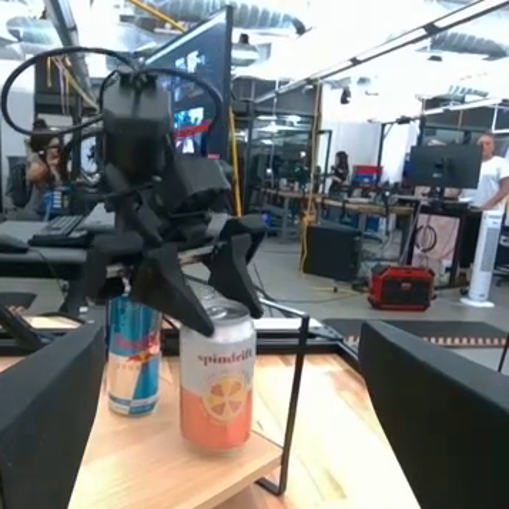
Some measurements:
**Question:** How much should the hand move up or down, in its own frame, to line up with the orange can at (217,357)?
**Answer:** 0.153 m down

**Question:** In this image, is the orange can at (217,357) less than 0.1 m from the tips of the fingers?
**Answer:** No

